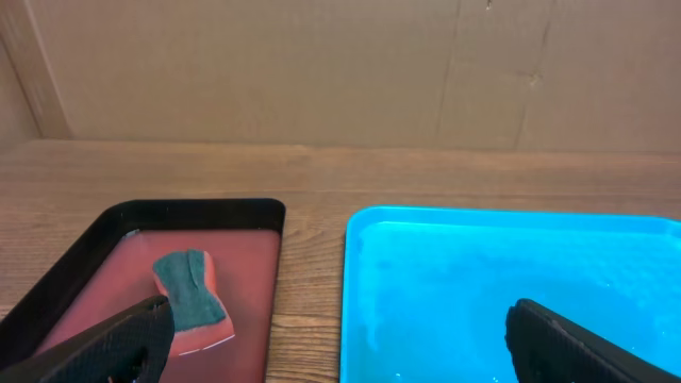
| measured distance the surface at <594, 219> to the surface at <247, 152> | 19.5 in |
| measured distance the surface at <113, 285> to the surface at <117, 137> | 16.0 in |
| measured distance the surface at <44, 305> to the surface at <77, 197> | 9.0 in |
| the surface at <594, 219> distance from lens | 15.8 in |
